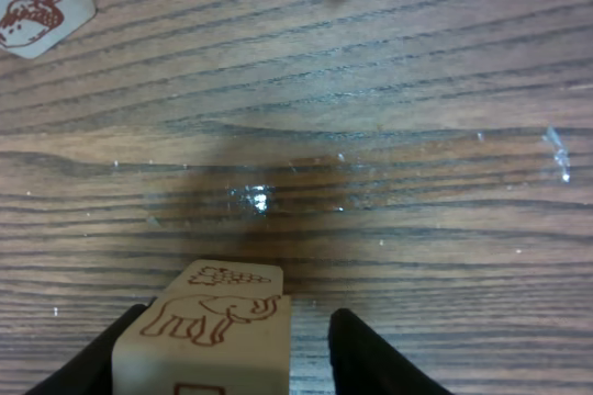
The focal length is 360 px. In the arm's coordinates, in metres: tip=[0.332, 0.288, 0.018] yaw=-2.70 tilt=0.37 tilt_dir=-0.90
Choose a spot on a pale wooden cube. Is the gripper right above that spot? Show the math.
Pale wooden cube: pixel (20, 25)
Where the gripper would land: (256, 295)
Offset right in the image ≈ -0.070 m
Offset up in the image ≈ 0.084 m
Image right, in the arm's axes = (cos(yaw), sin(yaw)) = (cos(-2.70), sin(-2.70)) = (-0.904, -0.427)
Image up, in the arm's axes = (-sin(yaw), cos(yaw)) = (0.427, -0.904)
Move = offset right * image right + offset up * image up = -0.070 * (-0.904, -0.427) + 0.084 * (0.427, -0.904) = (0.099, -0.046) m
Target = tip + move = (0.332, 0.288) + (0.099, -0.046) = (0.431, 0.242) m
Distance to move = sqrt(0.099^2 + (-0.046)^2) = 0.109 m
Lined up (within 0.02 m)? 0.109 >= 0.02, so no
